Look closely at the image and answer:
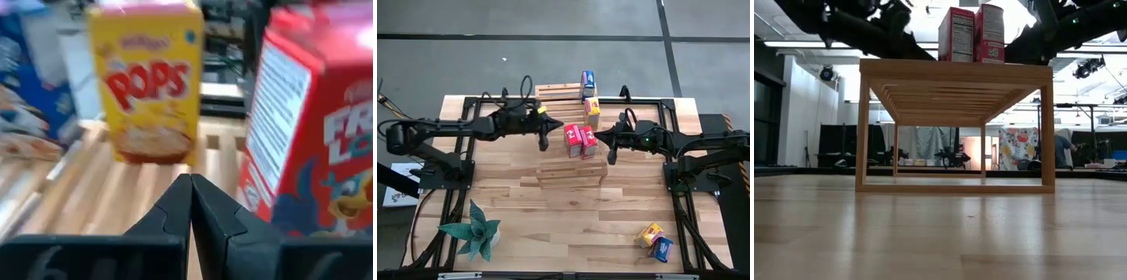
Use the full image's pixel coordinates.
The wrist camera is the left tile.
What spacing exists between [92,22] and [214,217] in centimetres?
14.2

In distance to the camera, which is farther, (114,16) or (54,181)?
(54,181)

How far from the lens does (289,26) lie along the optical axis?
0.13m

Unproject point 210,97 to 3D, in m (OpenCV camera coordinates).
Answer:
(0.057, -0.105, 0.631)

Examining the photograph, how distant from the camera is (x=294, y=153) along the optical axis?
11.8 centimetres

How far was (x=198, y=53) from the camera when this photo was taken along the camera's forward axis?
0.16 m

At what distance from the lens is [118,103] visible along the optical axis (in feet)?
0.60

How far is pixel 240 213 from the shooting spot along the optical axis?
7.1 centimetres

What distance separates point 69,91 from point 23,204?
98 mm

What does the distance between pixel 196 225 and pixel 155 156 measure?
131mm

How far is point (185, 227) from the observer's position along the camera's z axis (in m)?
0.06

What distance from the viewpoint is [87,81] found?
2815 mm

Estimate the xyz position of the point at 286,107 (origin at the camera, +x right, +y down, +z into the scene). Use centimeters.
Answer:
(4.6, -1.5, 12.0)

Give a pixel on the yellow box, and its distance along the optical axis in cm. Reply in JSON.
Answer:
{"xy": [151, 78], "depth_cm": 17.3}

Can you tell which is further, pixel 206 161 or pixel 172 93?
pixel 206 161

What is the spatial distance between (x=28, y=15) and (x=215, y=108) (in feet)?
1.55

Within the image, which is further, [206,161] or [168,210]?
[206,161]

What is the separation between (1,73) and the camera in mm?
174
